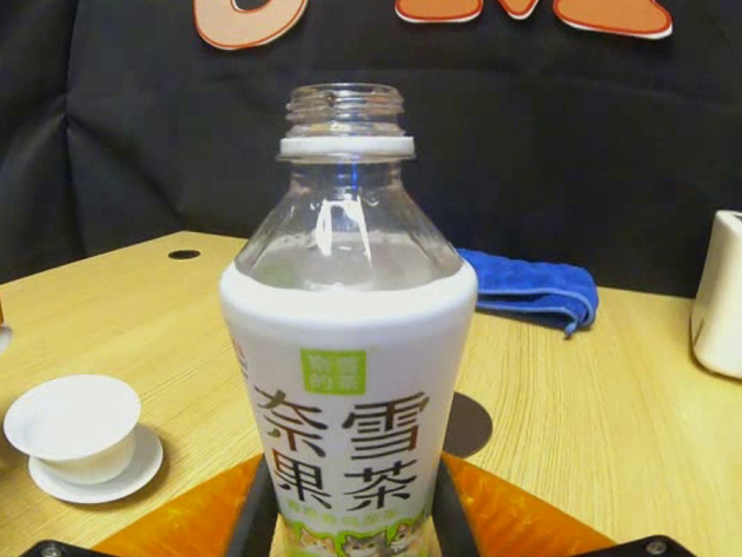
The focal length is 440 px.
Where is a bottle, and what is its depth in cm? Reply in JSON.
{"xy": [347, 281], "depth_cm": 8.2}
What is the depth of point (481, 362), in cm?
40.0
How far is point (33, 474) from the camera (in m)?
0.208
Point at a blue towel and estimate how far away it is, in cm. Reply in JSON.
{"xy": [543, 290], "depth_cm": 46.6}
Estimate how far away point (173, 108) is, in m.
0.724
